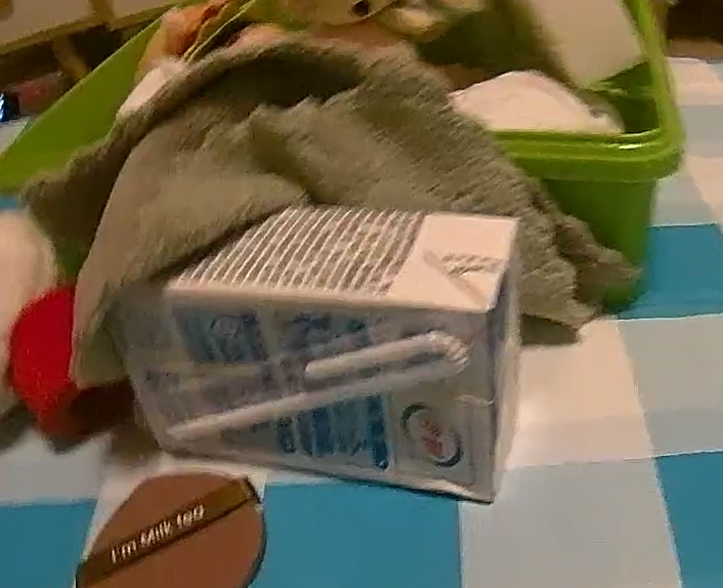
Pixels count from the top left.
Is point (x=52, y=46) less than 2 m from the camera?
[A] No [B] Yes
B
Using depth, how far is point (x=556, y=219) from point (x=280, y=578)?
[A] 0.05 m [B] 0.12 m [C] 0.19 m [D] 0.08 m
B
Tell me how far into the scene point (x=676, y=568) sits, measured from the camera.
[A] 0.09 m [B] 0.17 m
B
